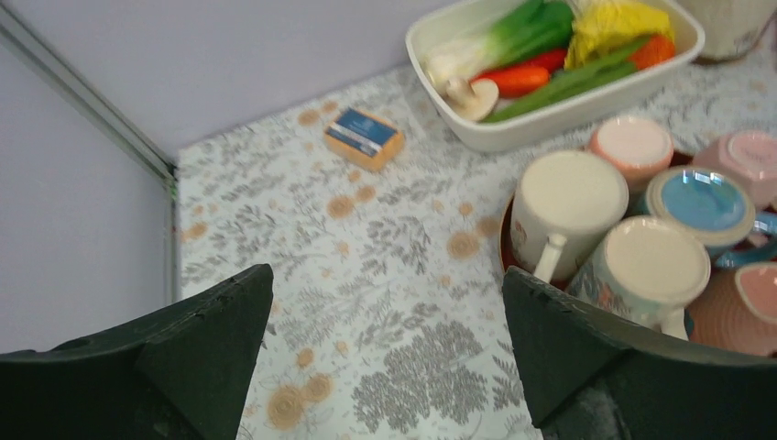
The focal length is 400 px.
**If this shot were printed on clear film and looked at from the back, would the pink mug at <732, 312> appear on the left or right of the handle at <557, 240>?**
left

**If the photo is revealed on screen with an upward wipe, which of the pink mug at <732, 312> or the handle at <557, 240> shows up first?**
the pink mug

